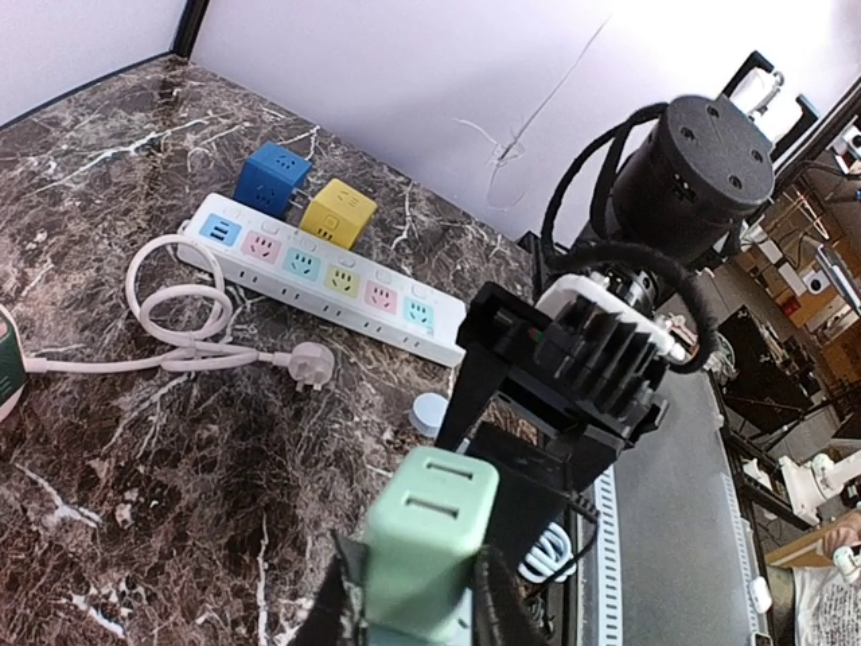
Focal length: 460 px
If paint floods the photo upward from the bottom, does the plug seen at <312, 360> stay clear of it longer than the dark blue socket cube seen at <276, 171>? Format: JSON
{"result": "no"}

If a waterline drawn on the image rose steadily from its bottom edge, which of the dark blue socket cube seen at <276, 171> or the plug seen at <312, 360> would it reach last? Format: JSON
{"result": "the dark blue socket cube"}

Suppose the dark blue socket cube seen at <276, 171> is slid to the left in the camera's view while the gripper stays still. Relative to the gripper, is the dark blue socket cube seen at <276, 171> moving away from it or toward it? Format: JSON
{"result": "away from it"}

